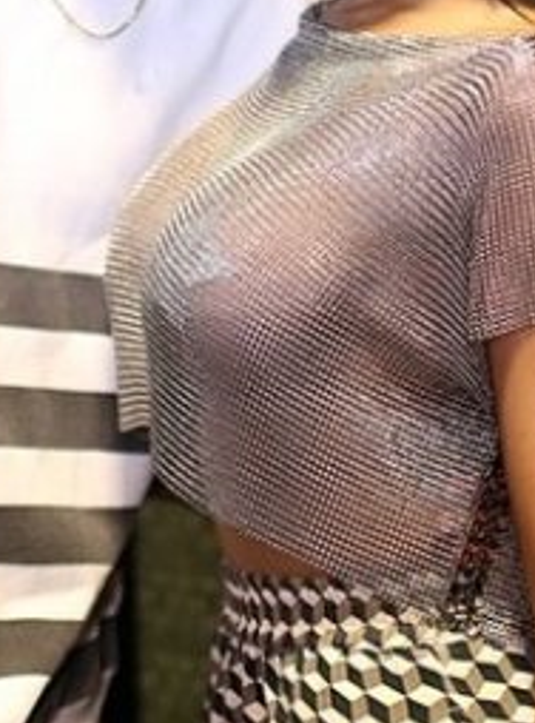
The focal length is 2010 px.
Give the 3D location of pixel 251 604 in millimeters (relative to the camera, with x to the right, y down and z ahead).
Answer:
(-11, 158, 1334)

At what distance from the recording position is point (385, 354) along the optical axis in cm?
123

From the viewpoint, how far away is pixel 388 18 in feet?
4.35

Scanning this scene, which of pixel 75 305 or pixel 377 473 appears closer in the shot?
pixel 377 473

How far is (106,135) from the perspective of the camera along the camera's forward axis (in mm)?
1463

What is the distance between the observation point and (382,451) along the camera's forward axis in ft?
4.08

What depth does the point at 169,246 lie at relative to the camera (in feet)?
4.31

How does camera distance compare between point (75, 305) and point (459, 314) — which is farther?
point (75, 305)

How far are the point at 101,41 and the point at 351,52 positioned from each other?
0.78 feet

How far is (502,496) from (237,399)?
0.57 feet

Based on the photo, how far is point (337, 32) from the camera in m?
1.35

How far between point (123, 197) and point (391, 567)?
0.38 metres

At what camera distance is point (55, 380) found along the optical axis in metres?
1.47

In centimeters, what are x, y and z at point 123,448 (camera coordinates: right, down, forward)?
(-11, 6, 151)

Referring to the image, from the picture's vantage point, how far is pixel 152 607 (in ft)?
6.17

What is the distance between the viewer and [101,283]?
1.48 meters

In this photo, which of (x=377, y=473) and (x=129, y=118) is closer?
(x=377, y=473)

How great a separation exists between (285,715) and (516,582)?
0.55ft

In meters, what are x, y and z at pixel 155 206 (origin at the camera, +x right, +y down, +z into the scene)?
(-0.08, -0.11, 1.40)

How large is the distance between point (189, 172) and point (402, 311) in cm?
24

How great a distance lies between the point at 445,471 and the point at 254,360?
5.3 inches
